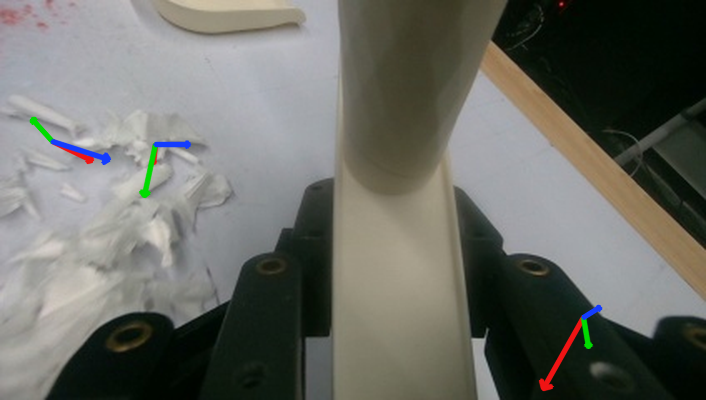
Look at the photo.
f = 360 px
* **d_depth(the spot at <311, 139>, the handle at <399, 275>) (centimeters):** 14.9
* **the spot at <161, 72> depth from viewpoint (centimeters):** 21.8
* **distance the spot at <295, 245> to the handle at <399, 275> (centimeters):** 2.4
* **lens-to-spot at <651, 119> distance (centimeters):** 125.9
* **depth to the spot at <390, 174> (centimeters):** 8.7
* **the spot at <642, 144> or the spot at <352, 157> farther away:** spot at <642, 144>
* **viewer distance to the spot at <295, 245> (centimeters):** 8.1
